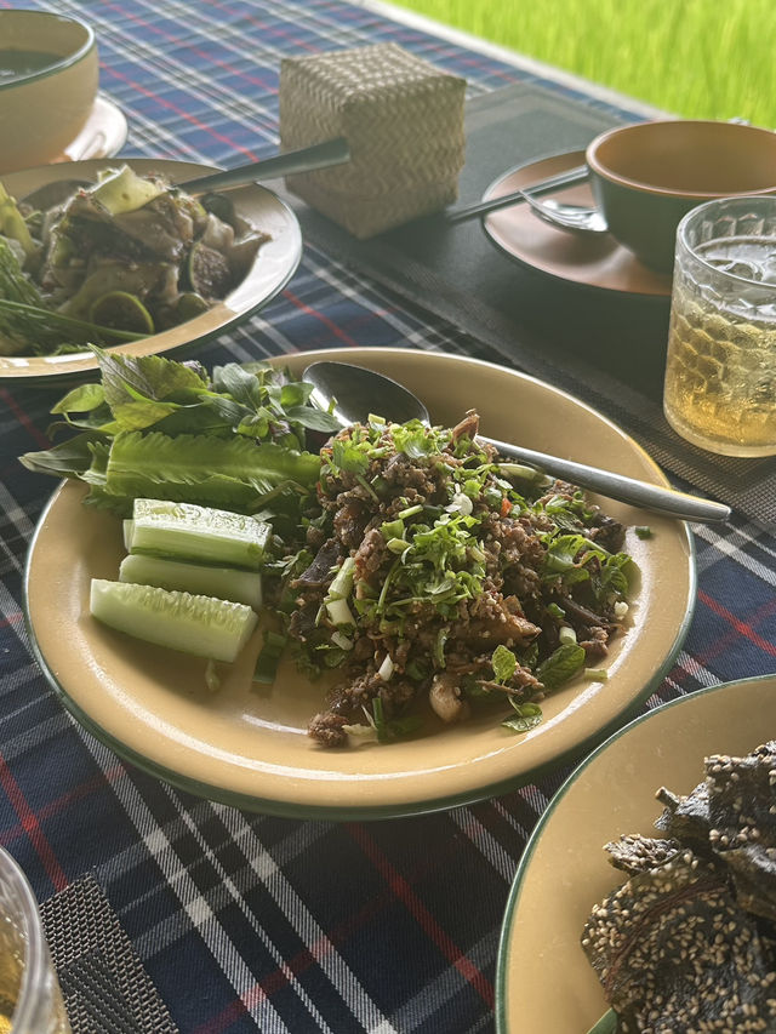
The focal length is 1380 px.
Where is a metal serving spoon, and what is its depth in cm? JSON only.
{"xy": [405, 405], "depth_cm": 60.2}
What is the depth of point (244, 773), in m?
0.45
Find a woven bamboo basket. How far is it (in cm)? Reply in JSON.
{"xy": [375, 131], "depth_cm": 76.2}
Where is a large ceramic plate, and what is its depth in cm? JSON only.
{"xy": [274, 723], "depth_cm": 49.2}
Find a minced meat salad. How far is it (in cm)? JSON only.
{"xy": [448, 581], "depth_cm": 48.7}
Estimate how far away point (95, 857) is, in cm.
47.4
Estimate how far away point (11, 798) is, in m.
0.49
